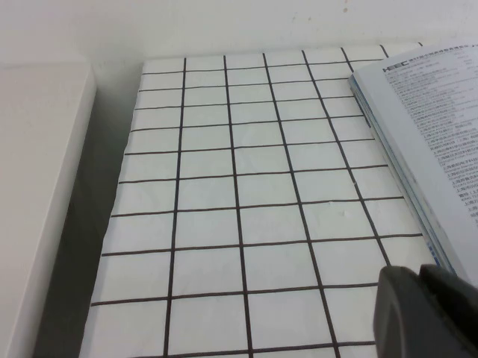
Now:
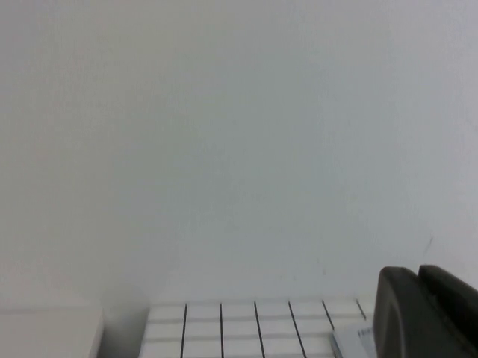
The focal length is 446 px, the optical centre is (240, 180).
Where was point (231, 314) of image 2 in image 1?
[236, 65]
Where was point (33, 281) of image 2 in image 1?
[4, 33]
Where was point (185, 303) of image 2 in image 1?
[184, 57]
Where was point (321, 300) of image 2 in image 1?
[340, 47]
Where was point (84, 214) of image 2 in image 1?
out of view
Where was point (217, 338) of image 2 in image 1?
[222, 89]
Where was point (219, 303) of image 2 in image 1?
[223, 55]
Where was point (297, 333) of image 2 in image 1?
[312, 78]
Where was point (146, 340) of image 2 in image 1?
[142, 92]
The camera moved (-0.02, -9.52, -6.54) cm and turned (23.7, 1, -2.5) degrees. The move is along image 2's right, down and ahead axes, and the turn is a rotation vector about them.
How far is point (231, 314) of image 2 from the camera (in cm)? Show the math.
Match in image 1: (236, 65)
Lens distortion: small
With the camera's turn undone = (236, 65) rotated by (-23.7, -1, 2.5) degrees = (229, 252)
Parallax in y = 252 - 314 = -62 px
Pixels from centre = 252 - 180 = 72 px
Depth = (focal length × move down - pixels from centre × move ahead) / parallax = (446 × (-9.52) - 72 × (-6.54)) / (-62) = (-4245.92 - (-470.88)) / (-62) = -3775.04 / (-62) = 60.9 cm
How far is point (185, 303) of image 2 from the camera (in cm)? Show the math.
Match in image 1: (184, 57)
Lens distortion: small
With the camera's turn undone = (184, 57) rotated by (-23.7, -1, 2.5) degrees = (179, 242)
Parallax in y = 242 - 303 = -61 px
Pixels from centre = 242 - 180 = 62 px
Depth = (focal length × move down - pixels from centre × move ahead) / parallax = (446 × (-9.52) - 62 × (-6.54)) / (-61) = (-4245.92 - (-405.48)) / (-61) = -3840.44 / (-61) = 63.0 cm
